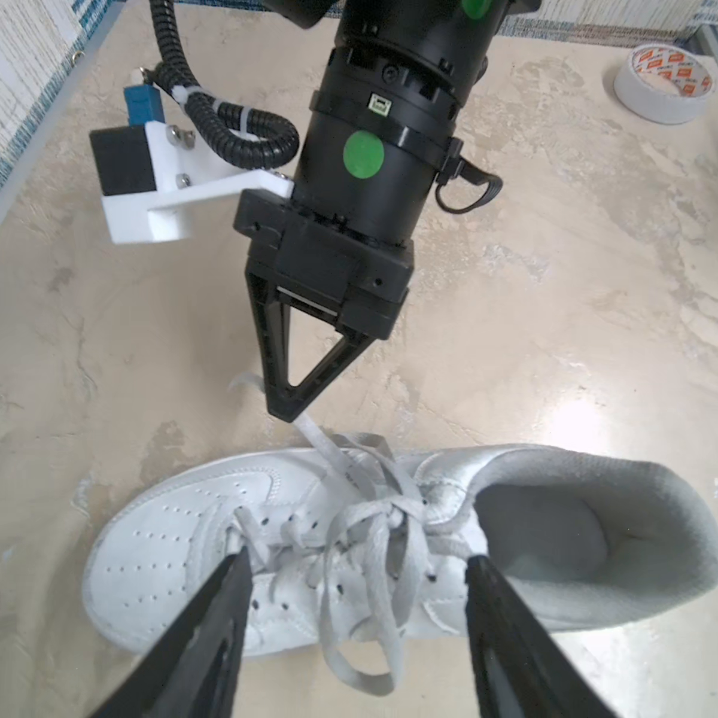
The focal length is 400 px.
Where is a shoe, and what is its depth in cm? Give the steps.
Location: (362, 527)
Edges: (107, 525), (689, 600)
Size in pixels = sqrt((689 - 107)**2 + (600 - 525)**2) = 587 px
Actual size ~ 25.7 cm
Distance from the camera = focal length * actual size / size in pixels = 400 * 25.7 / 587 = 17.5 cm
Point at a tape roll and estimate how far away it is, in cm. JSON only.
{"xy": [657, 66], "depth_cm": 44.6}
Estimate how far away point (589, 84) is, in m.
0.445
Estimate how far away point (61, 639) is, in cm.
22.4
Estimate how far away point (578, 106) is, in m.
0.428
